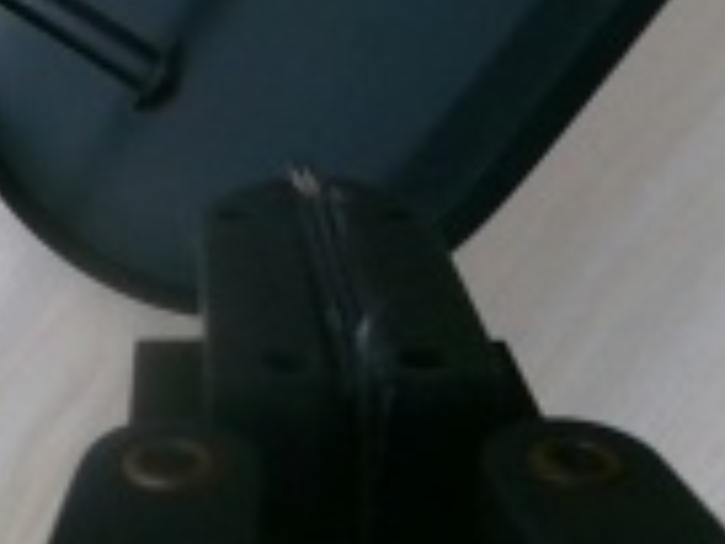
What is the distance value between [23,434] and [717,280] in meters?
0.188

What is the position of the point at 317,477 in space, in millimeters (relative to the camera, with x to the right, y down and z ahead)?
(-4, 14, 83)

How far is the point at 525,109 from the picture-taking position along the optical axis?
1.001 ft

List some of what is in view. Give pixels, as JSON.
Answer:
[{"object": "thin metal key ring", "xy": [306, 178]}]

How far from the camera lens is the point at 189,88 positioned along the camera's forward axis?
0.291m

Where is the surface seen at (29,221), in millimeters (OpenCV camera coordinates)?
(-84, -13, 284)

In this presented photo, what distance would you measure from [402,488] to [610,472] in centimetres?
1.5

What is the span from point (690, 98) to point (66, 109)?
161mm

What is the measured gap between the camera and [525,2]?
30.0 centimetres

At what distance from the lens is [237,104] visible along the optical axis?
294mm

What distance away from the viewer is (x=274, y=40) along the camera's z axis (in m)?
0.292

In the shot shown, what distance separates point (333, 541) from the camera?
8.5cm

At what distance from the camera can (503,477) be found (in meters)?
0.074

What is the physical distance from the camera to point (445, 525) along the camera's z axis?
0.275 feet
